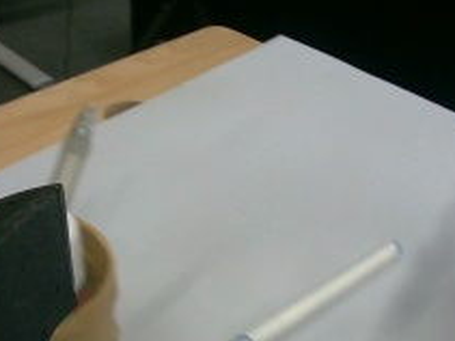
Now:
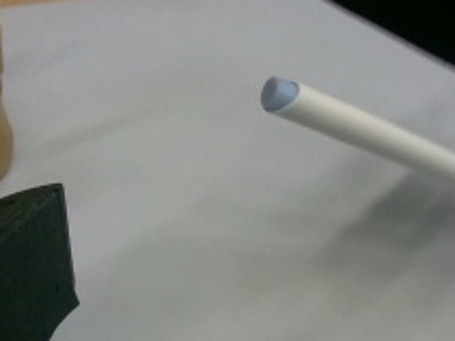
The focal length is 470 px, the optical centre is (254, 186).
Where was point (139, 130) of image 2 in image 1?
[218, 274]
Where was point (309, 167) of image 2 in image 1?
[384, 283]
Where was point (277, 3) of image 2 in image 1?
[301, 75]
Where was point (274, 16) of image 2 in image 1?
[303, 93]
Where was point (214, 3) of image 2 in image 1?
[244, 89]
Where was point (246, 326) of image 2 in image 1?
out of view
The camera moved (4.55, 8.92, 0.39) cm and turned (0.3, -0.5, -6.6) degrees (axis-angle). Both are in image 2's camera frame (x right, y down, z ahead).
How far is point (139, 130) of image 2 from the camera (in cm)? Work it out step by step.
Match in image 1: (218, 274)
Lens distortion: small
With the camera's turn undone = (218, 274) rotated by (-0.3, 0.5, 6.6) degrees = (212, 272)
Disparity in y = 272 - 130 = 142 px
Pixels from centre = 272 - 186 = 86 px
Depth = (focal length * move down - pixels from centre * move ahead) / disparity = (470 * 8.92 - 86 * 0.39) / 142 = (4192.4 - 33.54) / 142 = 4158.86 / 142 = 29.3 cm
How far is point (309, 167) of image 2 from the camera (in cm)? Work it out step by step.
Match in image 1: (384, 283)
Lens distortion: small
With the camera's turn undone = (384, 283) rotated by (-0.3, 0.5, 6.6) degrees = (376, 300)
Disparity in y = 300 - 167 = 133 px
Pixels from centre = 300 - 186 = 114 px
Depth = (focal length * move down - pixels from centre * move ahead) / disparity = (470 * 8.92 - 114 * 0.39) / 133 = (4192.4 - 44.46) / 133 = 4147.94 / 133 = 31.2 cm
